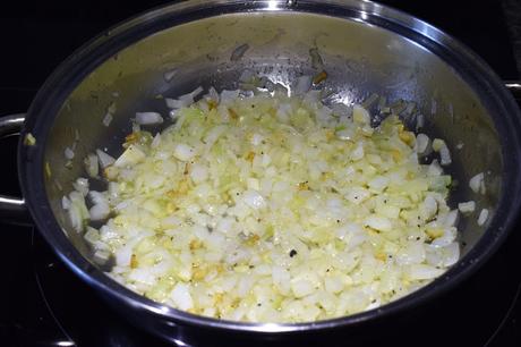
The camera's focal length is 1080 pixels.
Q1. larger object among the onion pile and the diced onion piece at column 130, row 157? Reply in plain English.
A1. Going with the onion pile.

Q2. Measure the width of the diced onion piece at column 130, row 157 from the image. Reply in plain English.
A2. Probably around 9 mm.

